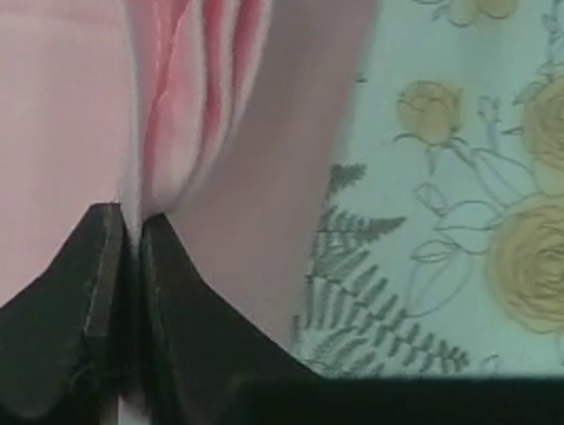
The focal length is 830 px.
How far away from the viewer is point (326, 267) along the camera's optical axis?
0.844ft

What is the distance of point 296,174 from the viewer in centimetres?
17.7

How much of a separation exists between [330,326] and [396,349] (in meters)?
0.020

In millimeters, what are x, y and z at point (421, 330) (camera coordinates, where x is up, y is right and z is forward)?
(-34, 40, 260)

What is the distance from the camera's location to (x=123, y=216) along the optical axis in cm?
13.7

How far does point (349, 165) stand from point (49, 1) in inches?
4.12

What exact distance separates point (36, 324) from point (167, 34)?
0.303 ft

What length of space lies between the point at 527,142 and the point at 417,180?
1.31 inches

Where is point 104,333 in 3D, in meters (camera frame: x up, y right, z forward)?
(-0.013, -0.020, 0.091)

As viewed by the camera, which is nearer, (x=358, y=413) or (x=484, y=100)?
(x=358, y=413)

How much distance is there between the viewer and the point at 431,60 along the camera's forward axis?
0.254m

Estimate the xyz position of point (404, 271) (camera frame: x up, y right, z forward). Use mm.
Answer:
(-17, 35, 258)

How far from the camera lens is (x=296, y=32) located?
16.7 centimetres

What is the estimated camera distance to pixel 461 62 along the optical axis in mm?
255

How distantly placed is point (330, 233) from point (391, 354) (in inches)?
1.56

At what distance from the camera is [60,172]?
24.9 cm

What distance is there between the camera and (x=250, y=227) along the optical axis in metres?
0.171

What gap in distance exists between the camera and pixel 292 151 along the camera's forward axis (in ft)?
0.568

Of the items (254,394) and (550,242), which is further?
(550,242)

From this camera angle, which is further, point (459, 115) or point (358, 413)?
point (459, 115)

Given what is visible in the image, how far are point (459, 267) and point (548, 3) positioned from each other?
8.2 centimetres
